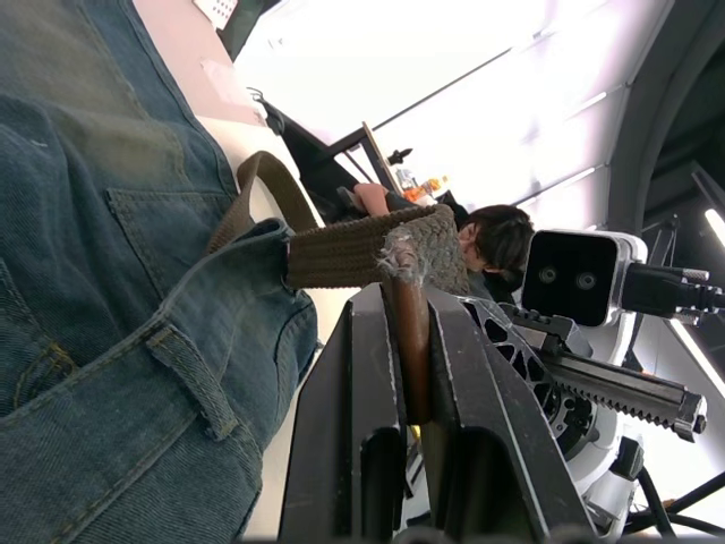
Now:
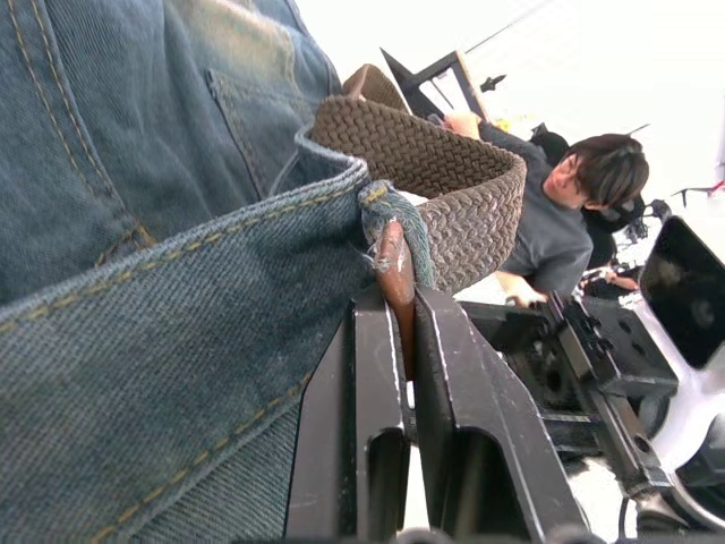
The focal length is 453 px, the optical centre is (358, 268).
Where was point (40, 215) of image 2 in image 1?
out of view
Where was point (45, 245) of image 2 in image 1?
out of view
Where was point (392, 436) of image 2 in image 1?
on the gripper
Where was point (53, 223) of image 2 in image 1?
out of view
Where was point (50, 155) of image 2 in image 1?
out of view
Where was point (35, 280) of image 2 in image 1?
out of view
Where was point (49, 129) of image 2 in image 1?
out of view
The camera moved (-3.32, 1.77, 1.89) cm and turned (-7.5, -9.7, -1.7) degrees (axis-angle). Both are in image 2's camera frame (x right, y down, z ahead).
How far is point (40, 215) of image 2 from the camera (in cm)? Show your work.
In image 1: out of view, so can't triangulate
Depth ≈ 11.1 cm
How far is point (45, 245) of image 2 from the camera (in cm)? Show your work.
In image 1: out of view, so can't triangulate
Depth ≈ 10.7 cm
